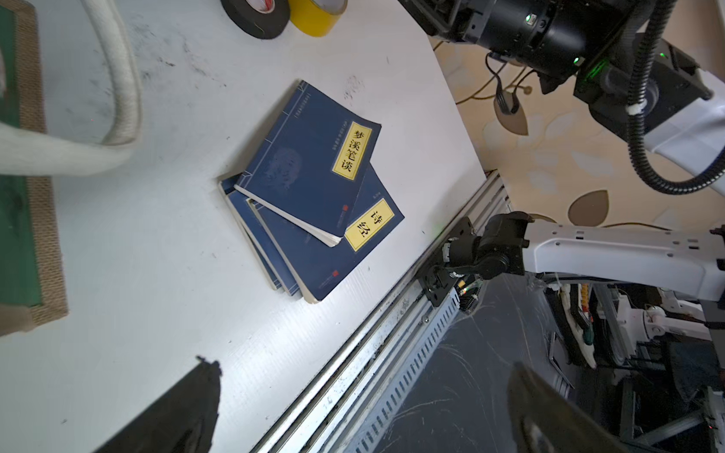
range to the table at 152,248: 10.9 inches
depth gap the surface at 525,254 vs the surface at 295,291: 2.9 inches
distance from camera to the surface at 314,206: 13.0 inches
camera range gap the navy books at 309,189 over the surface at 615,112: 3.5 inches
relative depth the surface at 302,52 wrt the surface at 616,33: 7.0 inches
camera depth of the surface at 252,185: 12.2 inches
